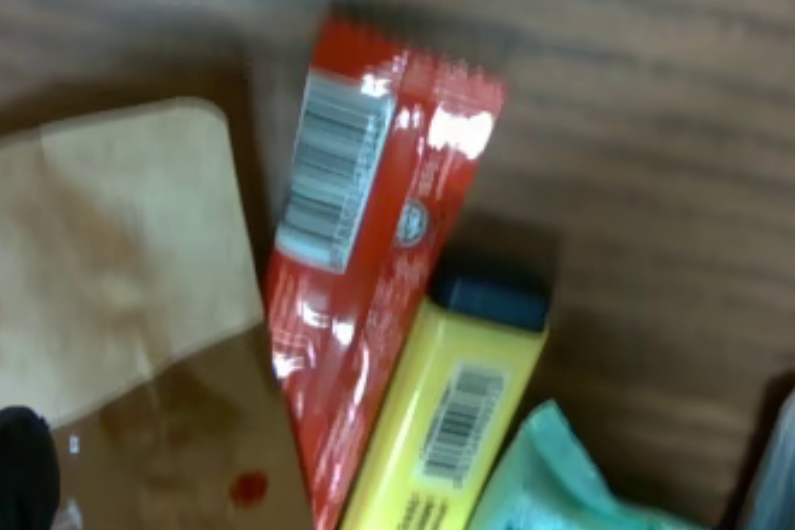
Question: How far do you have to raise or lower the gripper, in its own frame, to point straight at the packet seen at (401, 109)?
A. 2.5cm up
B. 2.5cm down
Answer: A

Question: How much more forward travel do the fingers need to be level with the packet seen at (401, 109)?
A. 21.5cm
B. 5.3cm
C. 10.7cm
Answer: B

